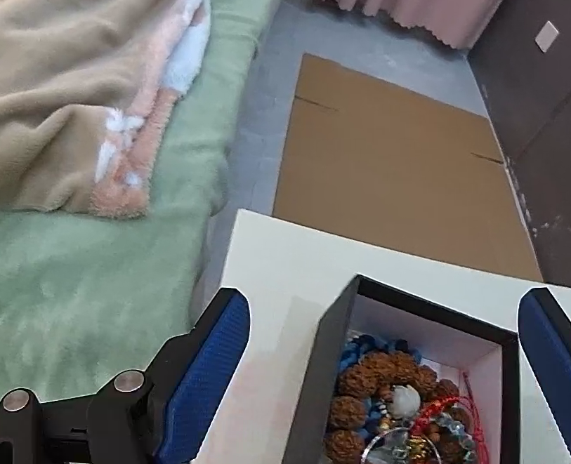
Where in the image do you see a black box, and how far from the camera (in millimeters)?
(329, 392), 177 millimeters

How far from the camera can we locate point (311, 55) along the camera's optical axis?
4.134 ft

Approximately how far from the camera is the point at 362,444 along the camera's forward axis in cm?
19.1

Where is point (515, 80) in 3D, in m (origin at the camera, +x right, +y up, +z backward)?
(0.754, 0.500, -1.222)

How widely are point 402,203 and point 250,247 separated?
0.771m

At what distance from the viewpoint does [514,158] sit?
3.835ft

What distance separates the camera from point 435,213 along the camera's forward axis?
39.22 inches

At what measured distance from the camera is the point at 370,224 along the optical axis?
0.925 m

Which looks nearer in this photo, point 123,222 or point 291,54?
point 123,222

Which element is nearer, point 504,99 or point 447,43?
point 504,99

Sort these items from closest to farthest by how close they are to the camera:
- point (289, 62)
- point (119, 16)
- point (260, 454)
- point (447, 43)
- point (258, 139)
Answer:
point (260, 454) < point (119, 16) < point (258, 139) < point (289, 62) < point (447, 43)

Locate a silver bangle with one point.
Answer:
(378, 462)

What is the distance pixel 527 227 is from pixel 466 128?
40.2cm

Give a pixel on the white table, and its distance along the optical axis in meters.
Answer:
(266,273), 0.269 meters

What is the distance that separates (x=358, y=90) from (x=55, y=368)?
1.181m

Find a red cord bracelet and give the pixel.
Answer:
(449, 448)

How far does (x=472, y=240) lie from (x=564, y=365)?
0.979 metres

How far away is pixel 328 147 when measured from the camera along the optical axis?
1.035 meters

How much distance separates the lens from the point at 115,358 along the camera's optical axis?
216 mm

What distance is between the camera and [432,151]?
3.747 ft

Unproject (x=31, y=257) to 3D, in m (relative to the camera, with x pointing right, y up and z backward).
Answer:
(-0.154, -0.020, -0.228)
